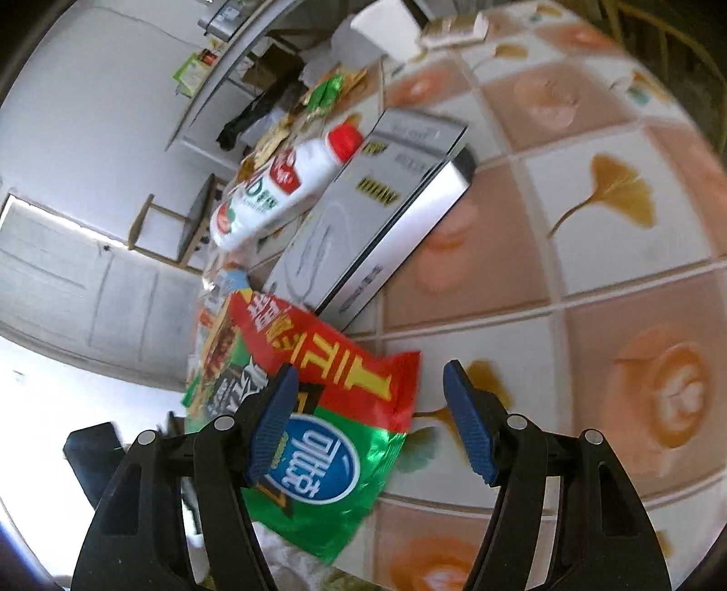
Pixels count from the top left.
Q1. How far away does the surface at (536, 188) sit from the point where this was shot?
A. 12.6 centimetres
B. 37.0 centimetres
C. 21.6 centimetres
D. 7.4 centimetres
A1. A.

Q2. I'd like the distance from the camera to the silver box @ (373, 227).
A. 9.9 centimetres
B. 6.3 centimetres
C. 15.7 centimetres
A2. C.

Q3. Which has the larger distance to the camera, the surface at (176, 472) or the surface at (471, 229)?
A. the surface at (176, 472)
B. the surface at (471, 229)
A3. B.

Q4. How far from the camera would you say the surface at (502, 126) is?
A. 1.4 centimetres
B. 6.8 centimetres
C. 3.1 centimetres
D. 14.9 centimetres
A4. D.

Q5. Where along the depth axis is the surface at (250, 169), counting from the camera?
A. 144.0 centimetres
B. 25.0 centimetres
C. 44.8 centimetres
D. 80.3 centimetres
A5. C.

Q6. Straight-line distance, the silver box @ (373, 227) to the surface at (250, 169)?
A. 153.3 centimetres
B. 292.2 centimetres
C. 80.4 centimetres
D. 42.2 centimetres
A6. D.

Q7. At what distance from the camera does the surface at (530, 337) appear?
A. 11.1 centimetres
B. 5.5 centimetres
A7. A.

